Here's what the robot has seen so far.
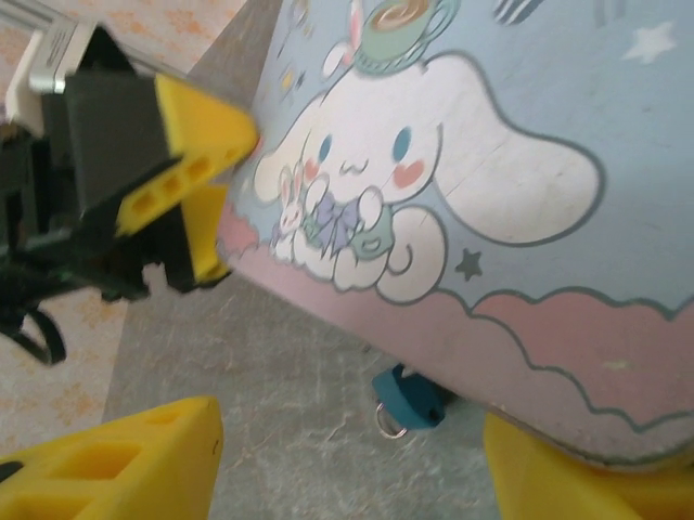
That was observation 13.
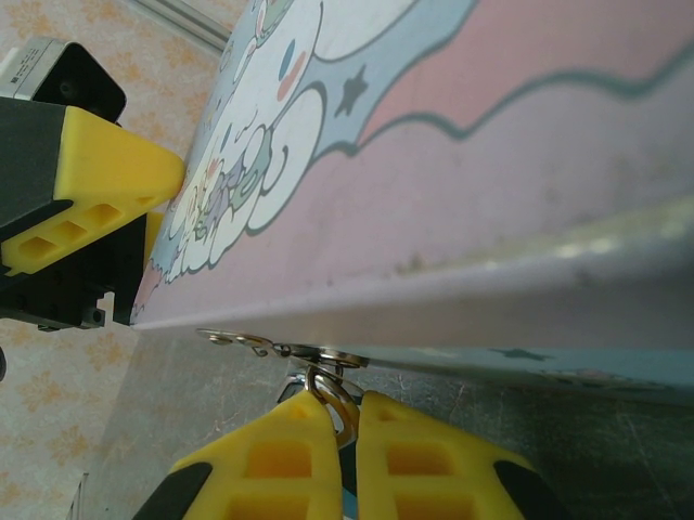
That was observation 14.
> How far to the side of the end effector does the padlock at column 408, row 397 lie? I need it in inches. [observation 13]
Right: 0.8 inches.
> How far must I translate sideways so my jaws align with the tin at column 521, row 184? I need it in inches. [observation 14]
Right: 0.4 inches.
